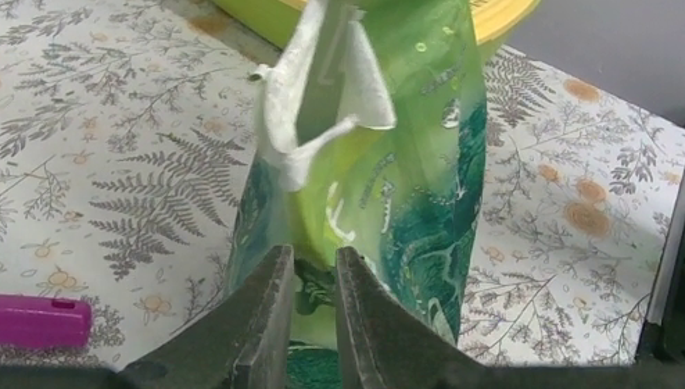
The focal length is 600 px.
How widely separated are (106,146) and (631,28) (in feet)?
1.961

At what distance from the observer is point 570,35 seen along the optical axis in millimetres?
738

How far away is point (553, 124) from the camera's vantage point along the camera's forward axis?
60.2cm

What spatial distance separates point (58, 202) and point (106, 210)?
32 millimetres

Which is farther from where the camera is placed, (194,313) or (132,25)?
(132,25)

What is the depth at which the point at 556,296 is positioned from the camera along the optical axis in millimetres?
436

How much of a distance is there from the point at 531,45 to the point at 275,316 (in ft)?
2.430

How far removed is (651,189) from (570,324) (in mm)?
209

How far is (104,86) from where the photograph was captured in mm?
500

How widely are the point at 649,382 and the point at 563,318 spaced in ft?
1.377

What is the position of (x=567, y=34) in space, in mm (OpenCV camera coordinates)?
(277, -198, 738)

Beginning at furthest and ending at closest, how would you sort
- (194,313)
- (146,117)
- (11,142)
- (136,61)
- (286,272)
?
(136,61) → (146,117) → (11,142) → (194,313) → (286,272)

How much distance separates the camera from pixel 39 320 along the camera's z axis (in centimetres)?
31.0

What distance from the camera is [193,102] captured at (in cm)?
51.1

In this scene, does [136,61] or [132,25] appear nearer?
[136,61]

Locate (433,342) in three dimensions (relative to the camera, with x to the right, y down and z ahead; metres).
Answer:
(0.013, 0.021, 0.087)

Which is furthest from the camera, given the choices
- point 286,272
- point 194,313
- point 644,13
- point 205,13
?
point 644,13

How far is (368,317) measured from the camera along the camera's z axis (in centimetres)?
9.7

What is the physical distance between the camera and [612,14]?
70.3cm

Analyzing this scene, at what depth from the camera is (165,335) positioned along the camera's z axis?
34.8 centimetres

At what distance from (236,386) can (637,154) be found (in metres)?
0.610

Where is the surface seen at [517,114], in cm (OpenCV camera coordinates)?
(17.6, -8.0, 60.3)

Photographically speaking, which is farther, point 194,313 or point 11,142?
point 11,142
